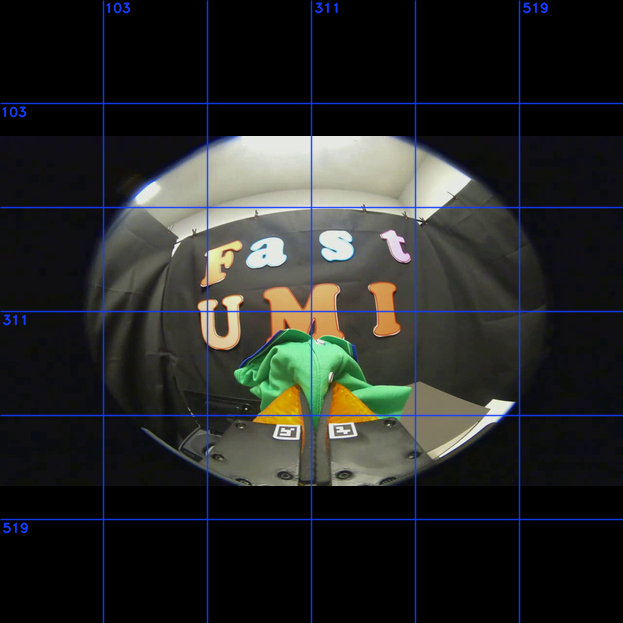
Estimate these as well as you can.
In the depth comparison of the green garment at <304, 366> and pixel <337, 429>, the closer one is pixel <337, 429>.
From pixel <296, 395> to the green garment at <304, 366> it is 3.0 centimeters.
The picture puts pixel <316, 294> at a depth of 77.1 centimeters.
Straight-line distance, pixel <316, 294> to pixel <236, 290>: 44.9 centimeters.
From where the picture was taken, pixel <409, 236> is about 84.8 centimeters away.
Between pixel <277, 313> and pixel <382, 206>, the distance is 138.9 centimeters.
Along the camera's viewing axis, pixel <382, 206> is 98.9 centimeters out.
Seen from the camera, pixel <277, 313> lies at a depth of 75.9 centimeters.
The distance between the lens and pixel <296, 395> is 10.9 centimeters.
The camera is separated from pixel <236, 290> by 79.3 centimeters.
